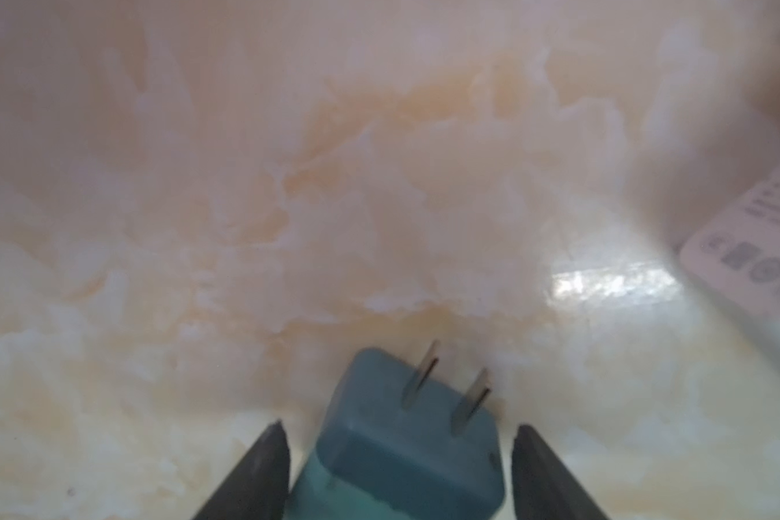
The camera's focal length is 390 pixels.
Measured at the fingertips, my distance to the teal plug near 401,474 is fourteen millimetres.
